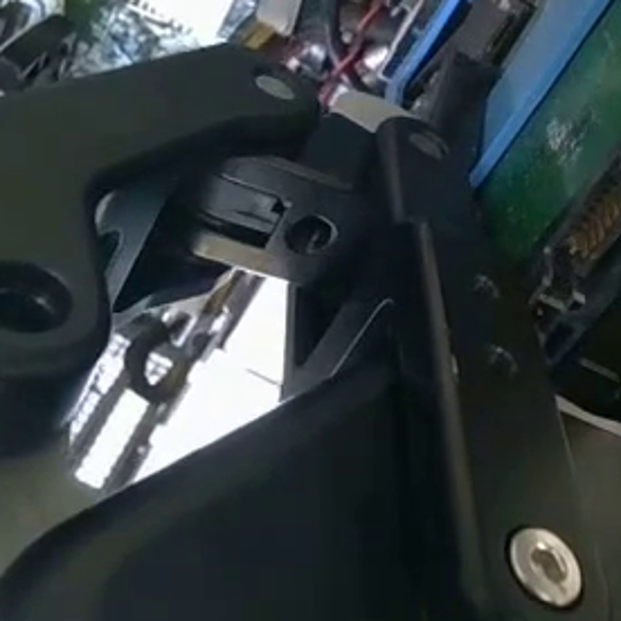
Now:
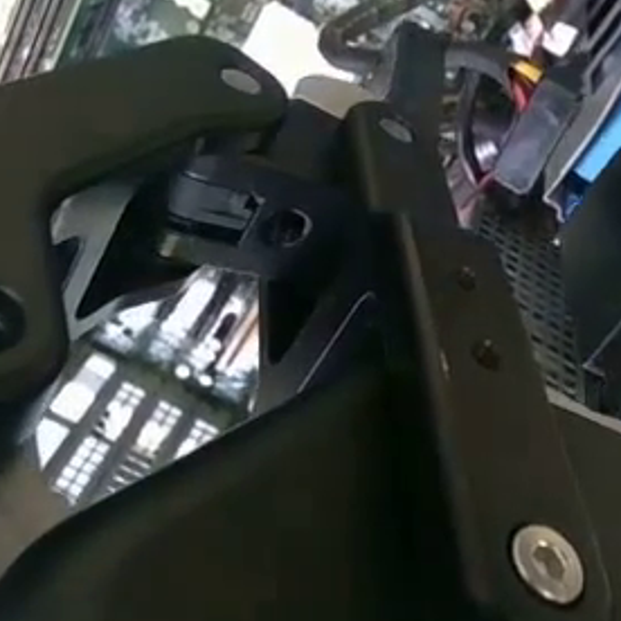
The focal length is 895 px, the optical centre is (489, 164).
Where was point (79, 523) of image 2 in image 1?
on the gripper
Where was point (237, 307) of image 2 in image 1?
hidden
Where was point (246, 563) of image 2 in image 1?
on the gripper
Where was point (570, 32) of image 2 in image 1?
out of view
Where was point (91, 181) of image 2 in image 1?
on the gripper
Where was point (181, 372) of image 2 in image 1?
hidden
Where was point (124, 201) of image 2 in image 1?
on the gripper
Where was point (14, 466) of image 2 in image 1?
on the gripper
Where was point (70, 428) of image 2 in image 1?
out of view
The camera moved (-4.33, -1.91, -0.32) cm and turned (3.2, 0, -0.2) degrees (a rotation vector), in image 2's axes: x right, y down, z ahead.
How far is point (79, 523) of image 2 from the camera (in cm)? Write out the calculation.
Same point in image 1: it moves with the camera, so can't triangulate
Depth by eye ≈ 6.1 cm
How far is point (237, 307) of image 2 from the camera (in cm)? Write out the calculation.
Same point in image 1: hidden, so can't triangulate
Depth by eye ≈ 42.4 cm
